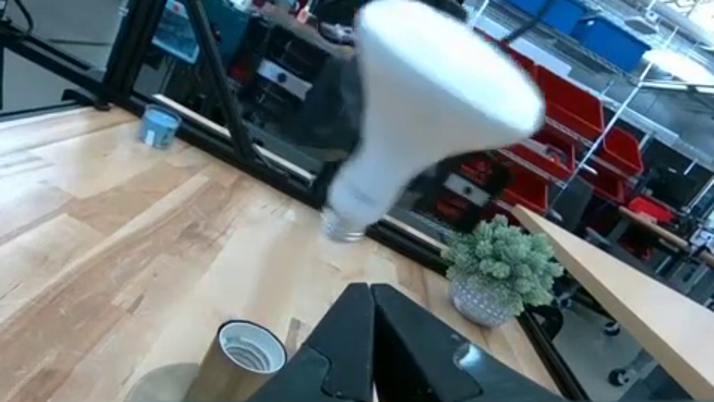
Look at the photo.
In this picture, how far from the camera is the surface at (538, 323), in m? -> about 0.755 metres
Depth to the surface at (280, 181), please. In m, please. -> about 0.738 metres
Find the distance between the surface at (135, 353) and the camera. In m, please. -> about 0.304 metres
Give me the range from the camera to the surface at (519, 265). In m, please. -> about 0.613 metres
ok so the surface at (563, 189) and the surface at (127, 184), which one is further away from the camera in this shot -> the surface at (563, 189)
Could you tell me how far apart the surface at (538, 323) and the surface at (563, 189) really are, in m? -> about 2.137 metres
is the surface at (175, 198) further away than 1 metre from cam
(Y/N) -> N
